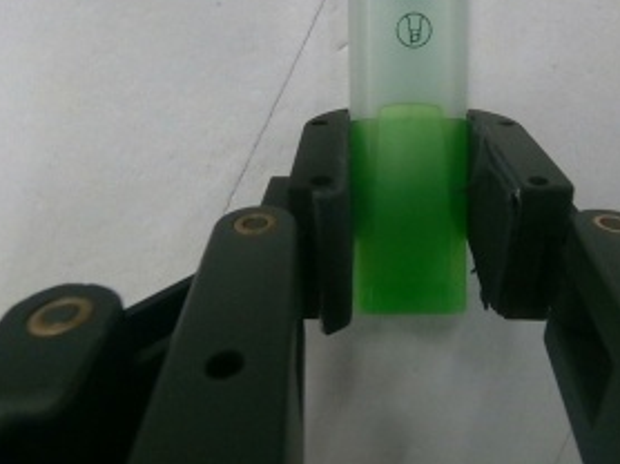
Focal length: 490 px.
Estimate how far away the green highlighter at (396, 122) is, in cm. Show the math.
Actual size ≈ 2.2 cm
Edge pixels: (353, 122), (465, 122)
Apparent size = 465 − 353 = 112 px
Distance from the camera = focal length × actual size ÷ apparent size = 490 × 2.2 ÷ 112 = 9.6 cm
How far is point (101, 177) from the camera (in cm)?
11.2
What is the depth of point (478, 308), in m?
0.110
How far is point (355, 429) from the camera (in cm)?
11.0
